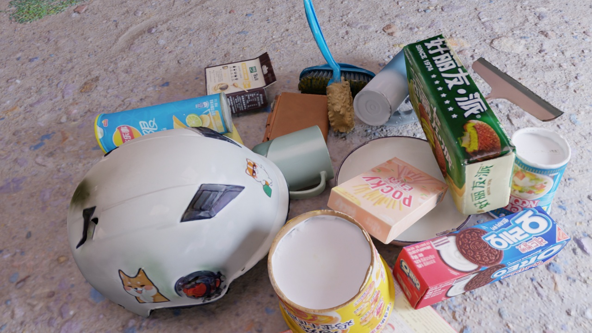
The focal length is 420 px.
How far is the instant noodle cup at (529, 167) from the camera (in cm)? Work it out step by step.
Opposite edges: (535, 127), (509, 214)
True size parallel to the image plane ≈ 12.1 cm
Size in pixels = √((535 - 509)² + (214 - 127)²) = 91 px
Depth = focal length · true size / size in pixels = 420 · 12.1 / 91 = 55.8 cm
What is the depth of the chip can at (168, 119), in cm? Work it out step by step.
Opposite edges: (95, 134), (230, 112)
True size parallel to the image plane ≈ 22.7 cm
Size in pixels = √((230 - 95)² + (134 - 112)²) = 137 px
Depth = focal length · true size / size in pixels = 420 · 22.7 / 137 = 69.6 cm
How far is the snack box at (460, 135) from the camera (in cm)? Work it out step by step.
Opposite edges: (424, 39), (499, 208)
True size parallel to the image plane ≈ 25.0 cm
Size in pixels = √((499 - 424)² + (208 - 39)²) = 185 px
Depth = focal length · true size / size in pixels = 420 · 25.0 / 185 = 56.8 cm
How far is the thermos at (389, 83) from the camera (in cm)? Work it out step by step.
Opposite edges: (400, 50), (400, 125)
True size parallel to the image plane ≈ 12.7 cm
Size in pixels = 125 - 50 = 75 px
Depth = focal length · true size / size in pixels = 420 · 12.7 / 75 = 71.1 cm
